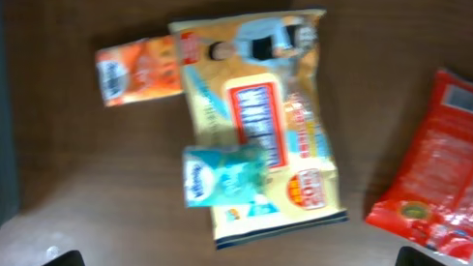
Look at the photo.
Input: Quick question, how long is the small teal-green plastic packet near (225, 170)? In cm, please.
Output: around 7.2 cm
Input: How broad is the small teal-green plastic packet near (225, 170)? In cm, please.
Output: around 5.1 cm
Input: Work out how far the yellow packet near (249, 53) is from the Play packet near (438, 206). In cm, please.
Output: around 23.7 cm
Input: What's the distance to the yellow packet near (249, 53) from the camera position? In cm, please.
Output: around 26.9 cm
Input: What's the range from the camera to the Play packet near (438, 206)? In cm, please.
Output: around 30.8 cm
